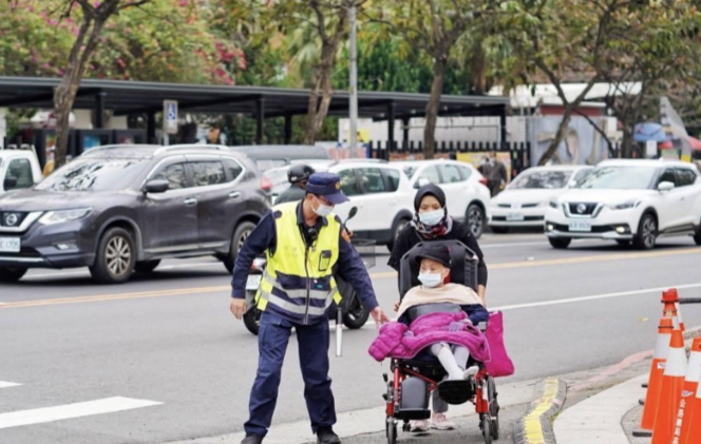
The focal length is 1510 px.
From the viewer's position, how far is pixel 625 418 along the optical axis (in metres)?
9.51

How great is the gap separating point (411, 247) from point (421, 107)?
37.4m

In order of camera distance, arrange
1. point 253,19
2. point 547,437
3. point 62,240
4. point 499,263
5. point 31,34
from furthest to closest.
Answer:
1. point 31,34
2. point 253,19
3. point 499,263
4. point 62,240
5. point 547,437

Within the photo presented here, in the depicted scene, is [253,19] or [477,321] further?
[253,19]

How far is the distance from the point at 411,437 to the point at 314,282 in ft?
3.80

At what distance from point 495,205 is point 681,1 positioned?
27.5 ft

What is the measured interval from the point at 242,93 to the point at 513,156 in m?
11.4

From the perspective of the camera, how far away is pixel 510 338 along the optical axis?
580 inches

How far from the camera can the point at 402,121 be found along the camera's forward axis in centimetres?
5481

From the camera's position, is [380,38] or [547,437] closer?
[547,437]

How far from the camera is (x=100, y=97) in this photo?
34.6 metres

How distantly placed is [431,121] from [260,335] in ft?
96.2

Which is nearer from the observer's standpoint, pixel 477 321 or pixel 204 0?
pixel 477 321

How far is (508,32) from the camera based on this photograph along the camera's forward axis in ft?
119

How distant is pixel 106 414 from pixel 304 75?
56.1 metres

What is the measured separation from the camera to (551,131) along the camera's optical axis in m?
52.3

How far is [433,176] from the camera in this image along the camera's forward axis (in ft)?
99.5

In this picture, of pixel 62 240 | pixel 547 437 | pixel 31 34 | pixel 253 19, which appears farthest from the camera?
pixel 31 34

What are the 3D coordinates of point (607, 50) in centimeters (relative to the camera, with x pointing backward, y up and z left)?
(-4217, 479, -716)

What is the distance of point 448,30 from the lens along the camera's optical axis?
38280 millimetres

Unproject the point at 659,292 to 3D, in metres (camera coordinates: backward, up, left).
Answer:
(-19.46, -0.91, -3.97)

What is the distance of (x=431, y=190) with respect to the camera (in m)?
9.13

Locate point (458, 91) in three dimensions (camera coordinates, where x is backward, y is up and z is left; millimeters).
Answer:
(-70493, 6092, -5036)
